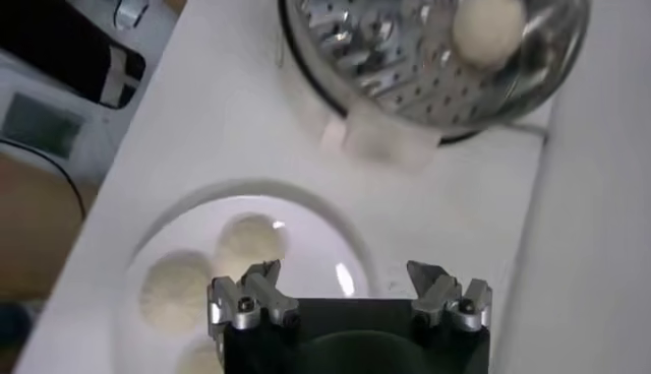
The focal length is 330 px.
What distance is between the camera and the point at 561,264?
455 mm

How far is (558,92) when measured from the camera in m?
0.561

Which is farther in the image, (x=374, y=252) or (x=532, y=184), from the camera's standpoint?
(x=532, y=184)

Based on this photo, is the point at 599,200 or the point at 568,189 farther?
the point at 568,189

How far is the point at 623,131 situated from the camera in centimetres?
43.9

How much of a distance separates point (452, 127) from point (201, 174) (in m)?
0.314

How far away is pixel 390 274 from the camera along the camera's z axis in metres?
0.482

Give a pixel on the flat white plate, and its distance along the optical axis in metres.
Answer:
[316, 217], 0.440 metres

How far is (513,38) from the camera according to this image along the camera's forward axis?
0.336 meters

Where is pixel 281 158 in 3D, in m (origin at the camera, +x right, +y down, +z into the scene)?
(-0.067, -0.042, 0.464)

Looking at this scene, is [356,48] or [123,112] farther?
[123,112]

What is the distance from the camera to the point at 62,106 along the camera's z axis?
2.804ft

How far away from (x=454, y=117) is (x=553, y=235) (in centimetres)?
26.7

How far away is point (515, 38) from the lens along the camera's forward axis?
33.7 centimetres

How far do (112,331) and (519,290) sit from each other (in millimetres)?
568

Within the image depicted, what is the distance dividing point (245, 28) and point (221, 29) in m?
0.034

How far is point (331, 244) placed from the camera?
0.448 meters

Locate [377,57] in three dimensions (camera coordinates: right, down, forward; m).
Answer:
(0.051, -0.137, 0.347)
